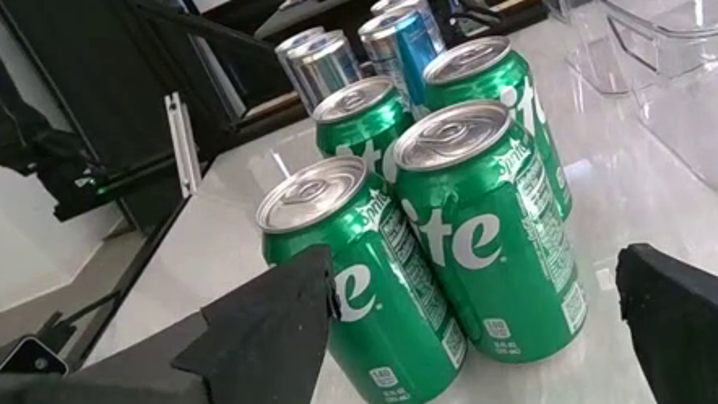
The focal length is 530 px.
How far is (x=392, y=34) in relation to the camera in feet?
1.056

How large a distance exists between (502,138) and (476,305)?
0.080 metres

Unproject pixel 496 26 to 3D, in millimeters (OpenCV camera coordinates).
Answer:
(202, -258, 746)

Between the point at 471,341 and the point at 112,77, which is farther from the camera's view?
the point at 112,77

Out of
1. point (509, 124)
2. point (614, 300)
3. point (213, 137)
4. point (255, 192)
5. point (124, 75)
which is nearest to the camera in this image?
point (509, 124)

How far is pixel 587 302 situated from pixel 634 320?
20.0 centimetres

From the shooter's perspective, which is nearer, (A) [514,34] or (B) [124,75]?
(A) [514,34]

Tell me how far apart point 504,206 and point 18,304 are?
11.333 feet

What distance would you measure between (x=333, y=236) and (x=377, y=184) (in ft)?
0.107

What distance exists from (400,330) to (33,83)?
3.182m

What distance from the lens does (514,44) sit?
677mm

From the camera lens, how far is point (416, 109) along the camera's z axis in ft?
1.084

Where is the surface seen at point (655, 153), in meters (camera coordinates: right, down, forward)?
(0.211, -0.034, 0.351)

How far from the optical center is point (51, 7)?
2666 millimetres

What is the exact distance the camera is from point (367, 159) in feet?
1.023

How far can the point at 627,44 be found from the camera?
0.365 meters

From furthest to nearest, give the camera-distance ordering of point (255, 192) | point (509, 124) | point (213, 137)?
point (213, 137)
point (255, 192)
point (509, 124)

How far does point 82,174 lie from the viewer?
87.5 centimetres

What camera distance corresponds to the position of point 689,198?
0.987 feet

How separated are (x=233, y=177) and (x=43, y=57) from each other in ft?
8.456

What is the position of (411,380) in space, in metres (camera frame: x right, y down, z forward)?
(0.026, 0.084, 0.253)

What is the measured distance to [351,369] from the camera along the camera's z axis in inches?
10.04

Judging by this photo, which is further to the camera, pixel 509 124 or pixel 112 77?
pixel 112 77
